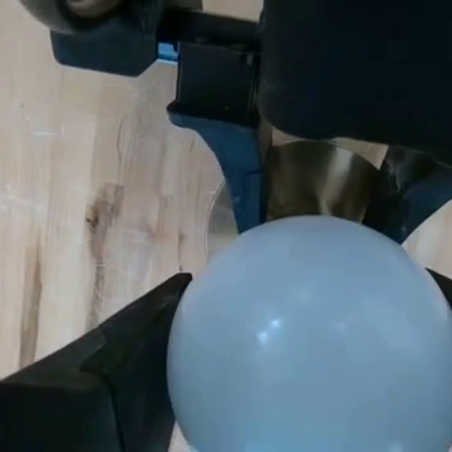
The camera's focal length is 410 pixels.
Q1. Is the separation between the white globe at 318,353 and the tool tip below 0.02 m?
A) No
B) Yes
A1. A

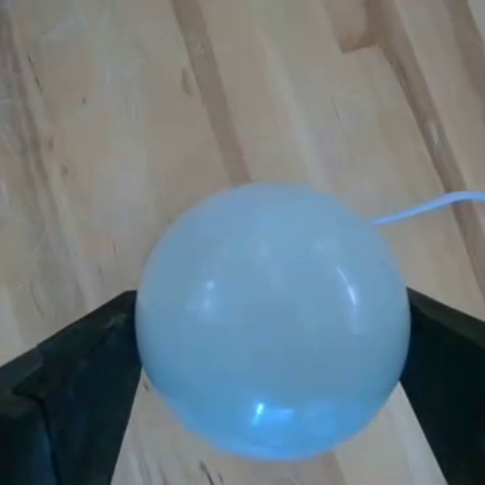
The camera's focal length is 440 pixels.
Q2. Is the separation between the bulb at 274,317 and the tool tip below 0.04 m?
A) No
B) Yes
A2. B

